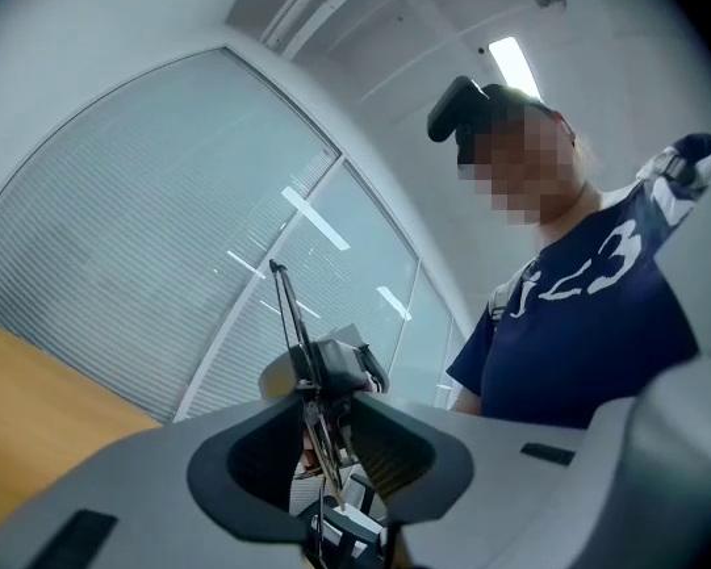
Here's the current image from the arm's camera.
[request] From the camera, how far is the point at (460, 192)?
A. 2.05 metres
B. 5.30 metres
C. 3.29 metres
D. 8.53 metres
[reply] A
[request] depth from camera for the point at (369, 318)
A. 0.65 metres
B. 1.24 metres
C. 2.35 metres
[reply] B
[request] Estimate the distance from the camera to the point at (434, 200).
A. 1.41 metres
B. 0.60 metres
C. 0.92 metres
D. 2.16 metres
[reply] D
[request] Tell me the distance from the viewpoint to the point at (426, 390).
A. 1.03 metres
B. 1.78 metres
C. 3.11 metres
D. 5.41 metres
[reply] B
